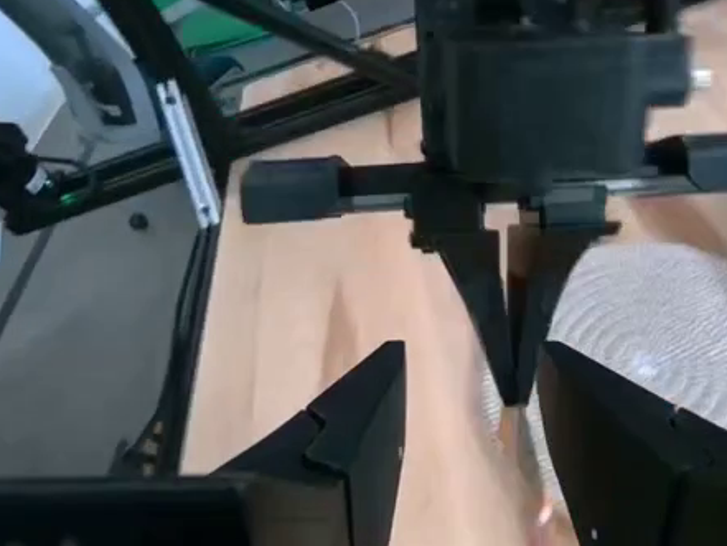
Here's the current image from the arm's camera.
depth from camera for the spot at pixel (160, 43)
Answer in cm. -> 55
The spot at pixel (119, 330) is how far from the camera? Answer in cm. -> 193
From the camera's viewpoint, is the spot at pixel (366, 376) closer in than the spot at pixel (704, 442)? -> no
